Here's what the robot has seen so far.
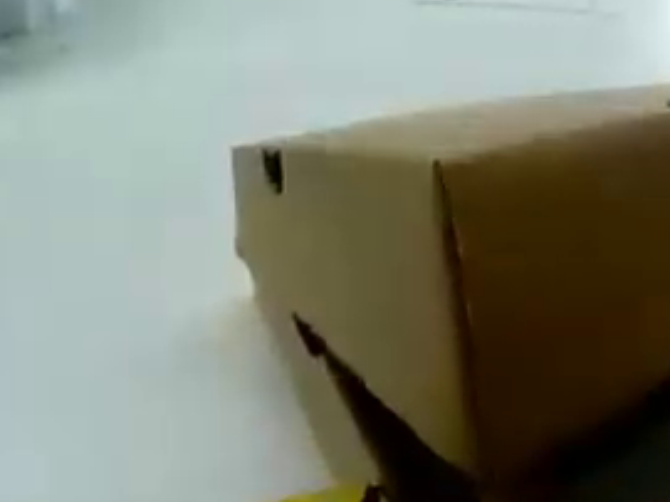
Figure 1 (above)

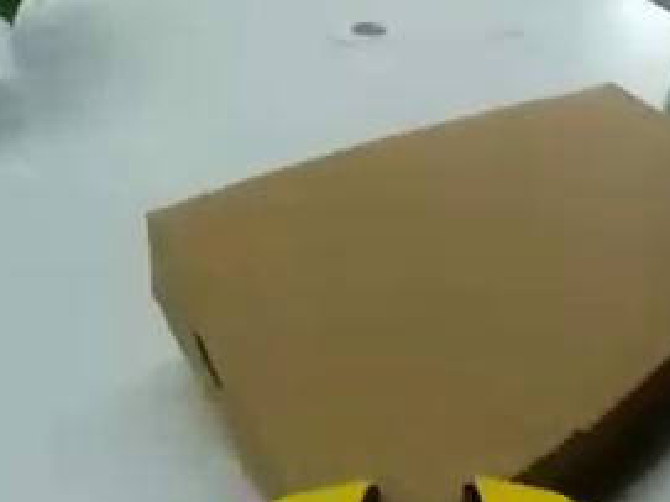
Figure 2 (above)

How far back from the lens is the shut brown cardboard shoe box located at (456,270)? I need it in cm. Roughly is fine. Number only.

17

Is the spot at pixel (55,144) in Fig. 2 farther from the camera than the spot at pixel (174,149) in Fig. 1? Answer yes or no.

yes

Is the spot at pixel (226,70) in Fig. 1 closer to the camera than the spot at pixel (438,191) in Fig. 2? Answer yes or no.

no

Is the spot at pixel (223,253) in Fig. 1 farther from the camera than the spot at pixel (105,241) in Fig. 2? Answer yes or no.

no

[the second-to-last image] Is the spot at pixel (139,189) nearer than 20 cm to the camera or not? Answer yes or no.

no

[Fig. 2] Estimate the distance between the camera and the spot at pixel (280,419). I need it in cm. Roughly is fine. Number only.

13

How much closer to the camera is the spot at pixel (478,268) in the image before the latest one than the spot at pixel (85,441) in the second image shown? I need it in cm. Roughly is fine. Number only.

16

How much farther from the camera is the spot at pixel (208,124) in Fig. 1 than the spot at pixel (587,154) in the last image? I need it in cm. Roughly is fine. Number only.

12

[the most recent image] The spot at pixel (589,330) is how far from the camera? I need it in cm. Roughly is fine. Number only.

15

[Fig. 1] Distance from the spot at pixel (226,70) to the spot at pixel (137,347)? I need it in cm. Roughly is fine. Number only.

25

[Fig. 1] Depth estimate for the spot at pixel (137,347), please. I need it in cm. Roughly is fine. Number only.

24

